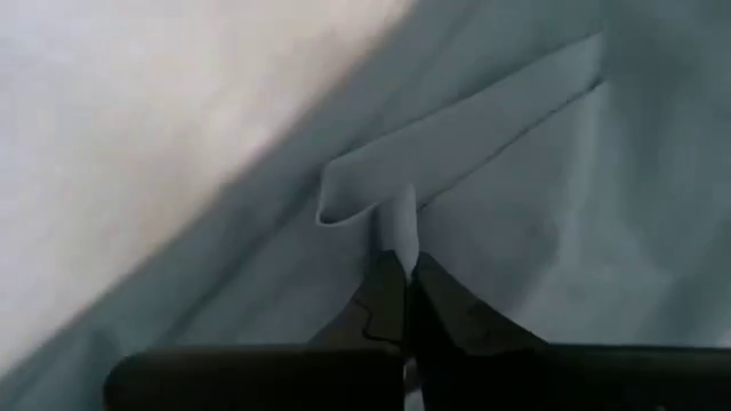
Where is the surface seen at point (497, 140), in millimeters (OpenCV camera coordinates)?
(59, -30, 166)

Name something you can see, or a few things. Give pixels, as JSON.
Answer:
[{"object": "dark teal-green cloth garment", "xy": [393, 228]}]

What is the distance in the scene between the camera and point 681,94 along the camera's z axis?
16.6 centimetres

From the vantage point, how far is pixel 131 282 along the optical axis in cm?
14.5

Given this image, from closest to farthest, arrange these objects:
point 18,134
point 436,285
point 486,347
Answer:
point 486,347 → point 436,285 → point 18,134

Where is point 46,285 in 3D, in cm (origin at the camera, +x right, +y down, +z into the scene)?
(-12.1, 3.0, 13.8)

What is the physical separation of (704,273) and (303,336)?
0.198 meters

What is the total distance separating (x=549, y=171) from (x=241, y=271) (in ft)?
0.467

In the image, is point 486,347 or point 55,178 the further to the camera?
point 55,178

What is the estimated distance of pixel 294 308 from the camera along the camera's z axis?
0.148 meters

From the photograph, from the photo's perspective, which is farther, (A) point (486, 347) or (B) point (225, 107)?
(B) point (225, 107)

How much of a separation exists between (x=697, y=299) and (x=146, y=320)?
0.839ft

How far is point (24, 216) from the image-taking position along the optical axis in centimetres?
13.7

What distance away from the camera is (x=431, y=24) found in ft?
0.533

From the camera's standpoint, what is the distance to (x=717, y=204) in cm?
17.4

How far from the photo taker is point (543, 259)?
0.561 feet

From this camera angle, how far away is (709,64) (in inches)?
6.36

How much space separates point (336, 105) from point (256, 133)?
37 millimetres
